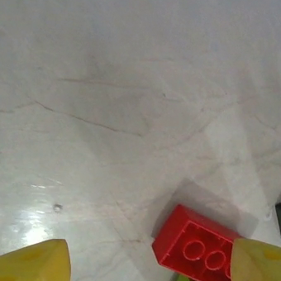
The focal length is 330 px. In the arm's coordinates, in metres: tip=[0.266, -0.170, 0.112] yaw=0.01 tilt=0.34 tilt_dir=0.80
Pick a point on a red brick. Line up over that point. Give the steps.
Red brick: pixel (198, 249)
Spot straight below the gripper: (107, 161)
Gap right in the picture ~ 0.047 m
Gap up in the picture ~ -0.050 m
Picture right, in the arm's axes = (cos(yaw), sin(yaw)) = (cos(0.01), sin(0.01)) = (1.000, 0.010)
Picture up, in the arm's axes = (-sin(yaw), cos(yaw)) = (-0.010, 1.000)
Move = gap right * picture right + gap up * picture up = 0.047 * (1.000, 0.010) + (-0.050) * (-0.010, 1.000) = (0.048, -0.050) m
Target = tip + move = (0.266, -0.170) + (0.048, -0.050) = (0.314, -0.220) m
Length of the move = sqrt(0.048**2 + (-0.050)**2) = 0.069 m
Already lined up (within 0.02 m)? 0.069 >= 0.02, so no
